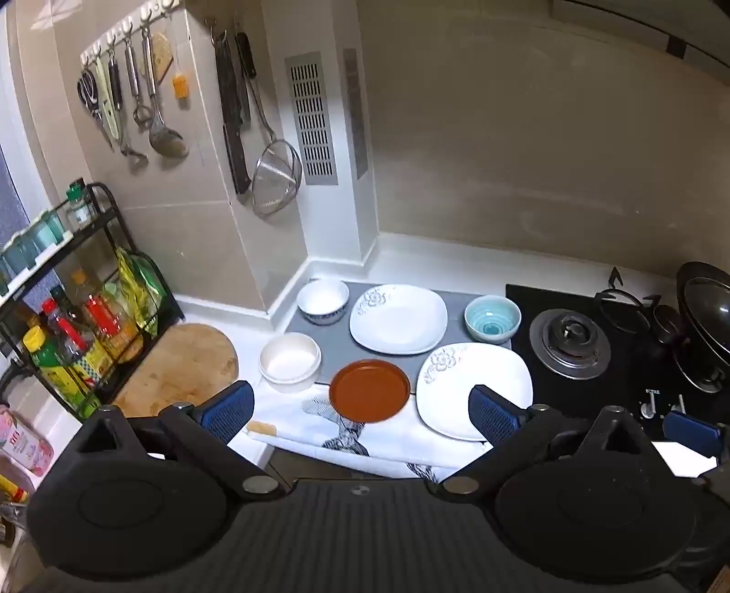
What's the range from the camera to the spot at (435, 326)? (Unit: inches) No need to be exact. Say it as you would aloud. Twenty-eight inches
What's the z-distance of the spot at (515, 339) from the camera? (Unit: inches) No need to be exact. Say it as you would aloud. Twenty-six inches
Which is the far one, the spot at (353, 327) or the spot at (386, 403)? The spot at (353, 327)
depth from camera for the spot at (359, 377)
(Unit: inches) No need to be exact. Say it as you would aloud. Twenty-five inches
